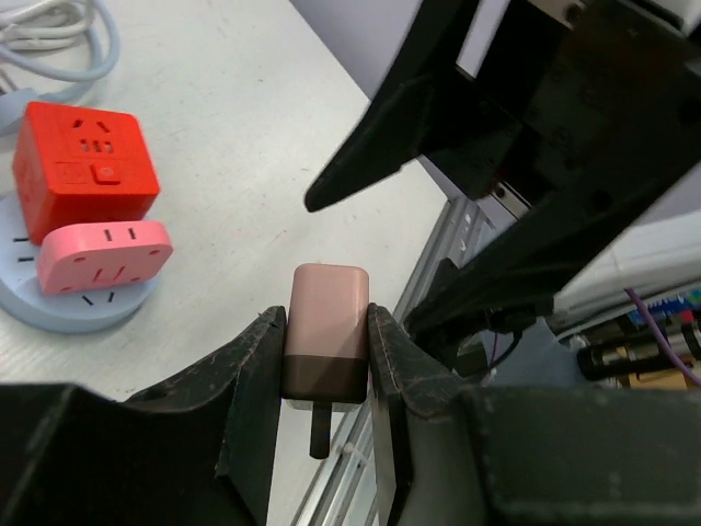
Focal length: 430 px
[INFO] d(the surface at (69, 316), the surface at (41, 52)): 9.0in.
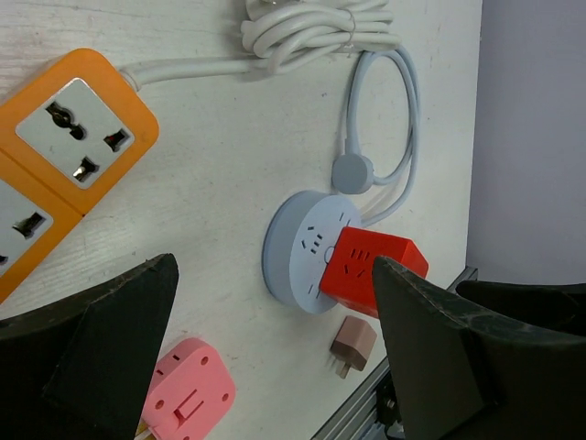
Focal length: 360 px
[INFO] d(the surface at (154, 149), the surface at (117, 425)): 5.8in.
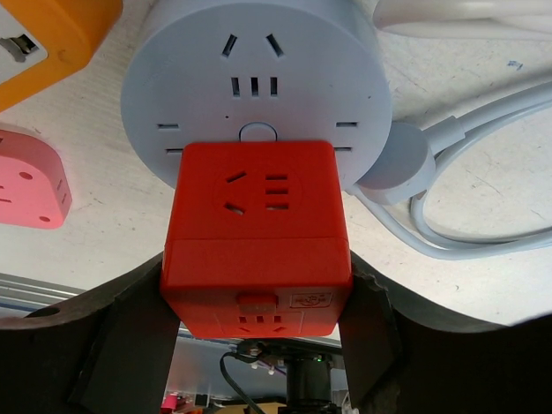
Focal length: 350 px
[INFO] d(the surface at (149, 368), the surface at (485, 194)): 7.9in.
